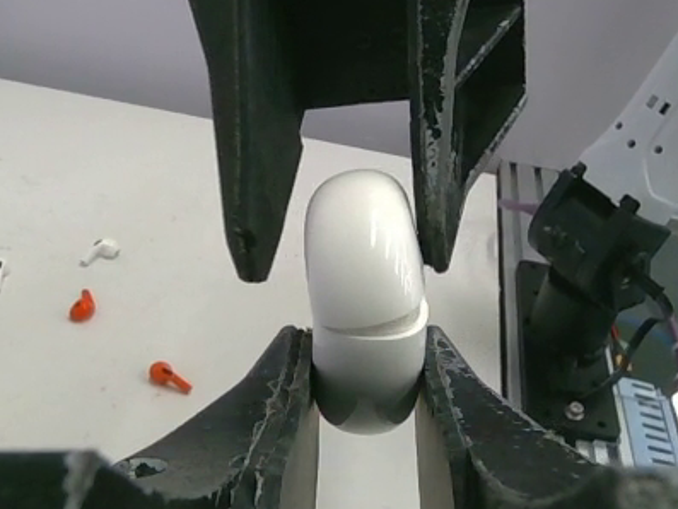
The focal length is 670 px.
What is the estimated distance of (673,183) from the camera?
1.420 feet

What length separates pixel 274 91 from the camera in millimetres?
154

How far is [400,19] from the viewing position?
178mm

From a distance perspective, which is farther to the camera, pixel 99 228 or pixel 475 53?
pixel 99 228

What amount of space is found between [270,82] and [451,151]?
0.048 m

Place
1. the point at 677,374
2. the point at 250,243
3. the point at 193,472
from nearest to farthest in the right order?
the point at 193,472, the point at 250,243, the point at 677,374

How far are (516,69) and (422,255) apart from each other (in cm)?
7.2

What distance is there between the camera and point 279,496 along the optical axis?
84 mm

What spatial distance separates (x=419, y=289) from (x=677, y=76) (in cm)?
38.0

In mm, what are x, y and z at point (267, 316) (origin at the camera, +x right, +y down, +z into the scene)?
(-56, 49, 530)

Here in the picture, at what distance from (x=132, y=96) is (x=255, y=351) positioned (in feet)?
1.534

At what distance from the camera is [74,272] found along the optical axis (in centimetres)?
54.6

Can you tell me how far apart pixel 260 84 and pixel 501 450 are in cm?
9.4

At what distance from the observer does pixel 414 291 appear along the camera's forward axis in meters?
0.116

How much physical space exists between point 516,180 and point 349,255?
689 mm

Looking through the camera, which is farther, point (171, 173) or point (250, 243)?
point (171, 173)

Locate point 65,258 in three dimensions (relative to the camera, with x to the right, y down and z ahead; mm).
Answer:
(-224, 4, 558)

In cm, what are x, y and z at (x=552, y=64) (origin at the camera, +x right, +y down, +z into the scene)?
(23.6, -21.1, 73.0)

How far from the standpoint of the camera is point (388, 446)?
44.4 centimetres

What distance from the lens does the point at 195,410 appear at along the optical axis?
1.476ft

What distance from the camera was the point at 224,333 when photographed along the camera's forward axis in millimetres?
510

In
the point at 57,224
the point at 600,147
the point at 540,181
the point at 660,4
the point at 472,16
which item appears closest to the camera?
the point at 472,16

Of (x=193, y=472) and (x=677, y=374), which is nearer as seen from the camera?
(x=193, y=472)
